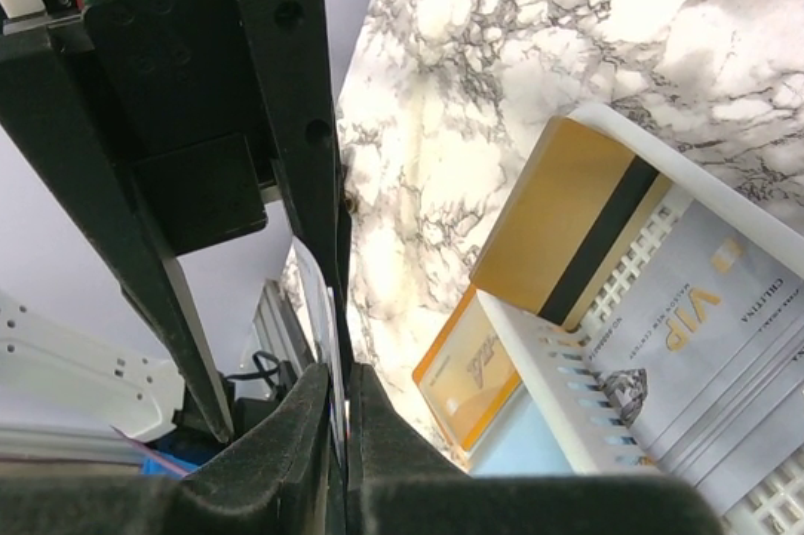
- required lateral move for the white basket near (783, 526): Right
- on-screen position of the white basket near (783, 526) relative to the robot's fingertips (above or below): Below
